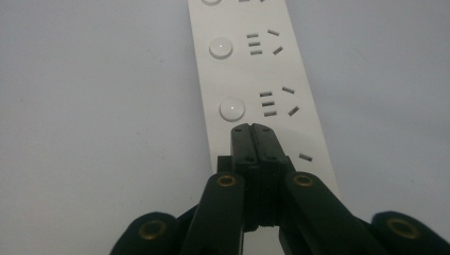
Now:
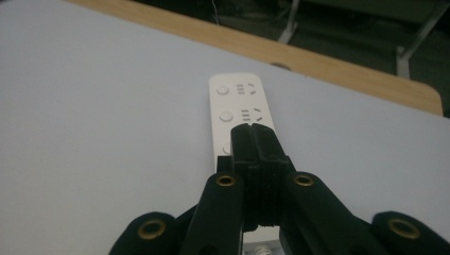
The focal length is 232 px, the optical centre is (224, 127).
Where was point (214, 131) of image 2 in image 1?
[203, 76]
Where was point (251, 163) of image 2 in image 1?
on the gripper
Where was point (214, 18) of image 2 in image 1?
out of view
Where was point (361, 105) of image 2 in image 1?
[430, 13]
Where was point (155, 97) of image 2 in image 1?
[101, 13]
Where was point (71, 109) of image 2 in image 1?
out of view
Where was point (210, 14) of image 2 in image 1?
out of view
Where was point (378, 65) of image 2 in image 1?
out of view
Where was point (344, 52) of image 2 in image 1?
out of view
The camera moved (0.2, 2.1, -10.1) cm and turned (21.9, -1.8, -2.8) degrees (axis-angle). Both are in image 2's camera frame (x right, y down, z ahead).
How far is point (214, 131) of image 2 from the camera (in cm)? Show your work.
Match in image 1: (203, 76)
Lens distortion: small
Corrected for the turn = (203, 76) rotated by (-21.9, 1.8, 2.8) degrees = (211, 165)
Disparity in y = 165 − 131 = 34 px
Pixels from centre = 165 − 127 = 38 px
Depth = (focal length × move down − pixels from centre × move ahead) / disparity = (232 × 2.1 − 38 × (-10.1)) / 34 = (487.2 − (-383.8)) / 34 = 871 / 34 = 25.6 cm
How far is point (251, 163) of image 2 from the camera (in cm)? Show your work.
Match in image 1: it moves with the camera, so can't triangulate
Estimated depth ≈ 7.6 cm
